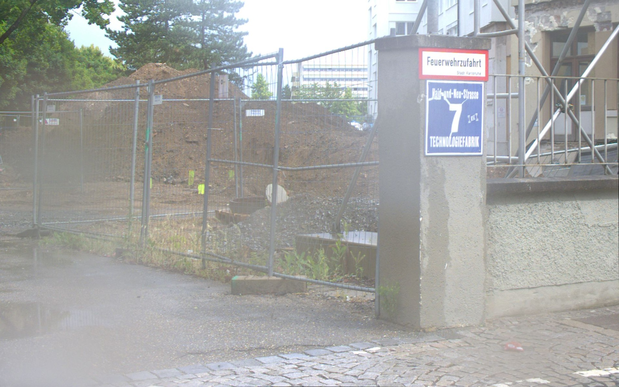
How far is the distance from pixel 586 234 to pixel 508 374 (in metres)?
2.15

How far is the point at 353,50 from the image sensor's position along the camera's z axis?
26.9ft

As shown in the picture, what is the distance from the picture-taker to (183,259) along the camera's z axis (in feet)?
37.0

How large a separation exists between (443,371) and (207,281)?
404cm

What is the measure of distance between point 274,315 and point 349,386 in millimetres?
2161

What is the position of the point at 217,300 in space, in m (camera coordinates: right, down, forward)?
(-0.71, 0.87, 8.77)

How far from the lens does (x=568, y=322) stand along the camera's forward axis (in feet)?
26.0

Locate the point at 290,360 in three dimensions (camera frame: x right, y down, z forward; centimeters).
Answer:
(-10, 103, 673)

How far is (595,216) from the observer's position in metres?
8.18

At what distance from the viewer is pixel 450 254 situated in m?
7.34

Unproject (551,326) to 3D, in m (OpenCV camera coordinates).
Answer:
(1.72, 0.95, 7.78)

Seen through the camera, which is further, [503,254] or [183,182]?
[183,182]

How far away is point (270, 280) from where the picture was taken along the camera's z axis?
29.9 feet

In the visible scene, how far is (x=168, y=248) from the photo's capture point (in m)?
11.5

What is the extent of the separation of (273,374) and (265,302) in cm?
230

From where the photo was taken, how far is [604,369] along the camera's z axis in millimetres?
6617

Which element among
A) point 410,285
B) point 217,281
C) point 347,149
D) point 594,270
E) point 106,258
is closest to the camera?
point 410,285

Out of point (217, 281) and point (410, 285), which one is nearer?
point (410, 285)

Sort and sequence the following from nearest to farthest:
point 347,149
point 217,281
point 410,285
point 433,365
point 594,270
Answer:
point 433,365
point 410,285
point 594,270
point 217,281
point 347,149

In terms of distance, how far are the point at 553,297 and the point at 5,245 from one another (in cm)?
791

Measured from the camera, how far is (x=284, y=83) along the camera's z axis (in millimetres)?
9407

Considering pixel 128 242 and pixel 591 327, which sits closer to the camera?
pixel 591 327

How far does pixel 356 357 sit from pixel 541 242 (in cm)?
194
